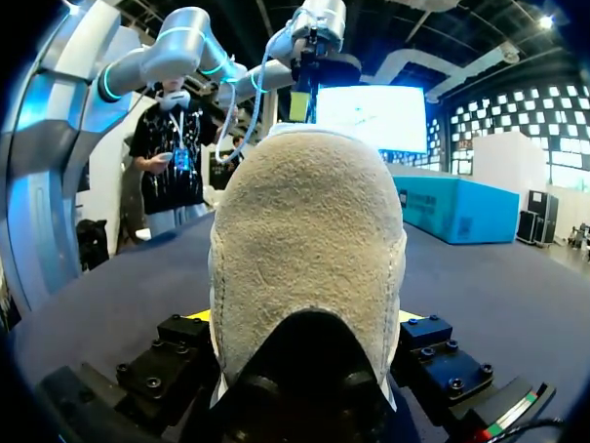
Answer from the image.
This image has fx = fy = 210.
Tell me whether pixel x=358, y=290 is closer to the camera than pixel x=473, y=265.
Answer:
Yes
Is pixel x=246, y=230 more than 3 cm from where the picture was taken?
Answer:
Yes
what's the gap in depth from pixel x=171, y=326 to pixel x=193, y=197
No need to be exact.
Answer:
98 cm
